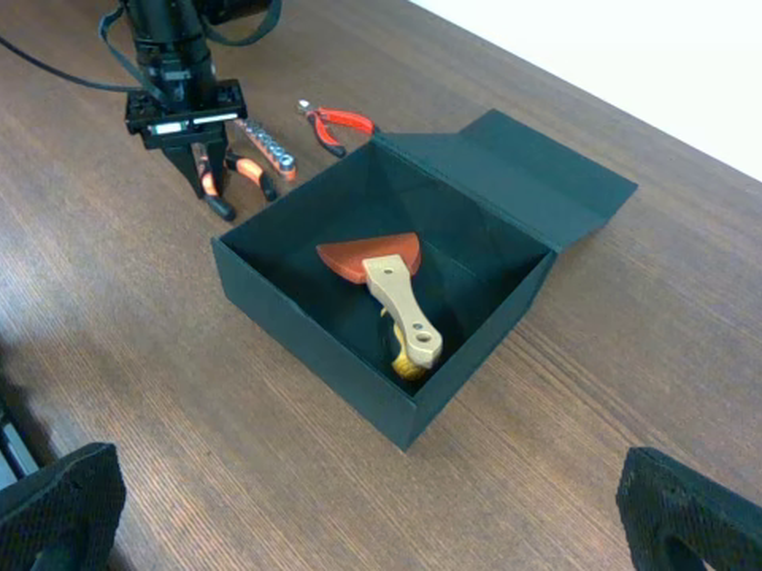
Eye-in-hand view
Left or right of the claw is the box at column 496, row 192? right
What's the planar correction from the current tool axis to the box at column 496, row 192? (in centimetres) right 11.1, then down 4.7
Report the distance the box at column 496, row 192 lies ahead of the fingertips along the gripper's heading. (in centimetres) 38.6
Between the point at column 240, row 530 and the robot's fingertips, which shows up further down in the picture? the point at column 240, row 530
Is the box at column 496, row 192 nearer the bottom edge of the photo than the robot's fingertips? no
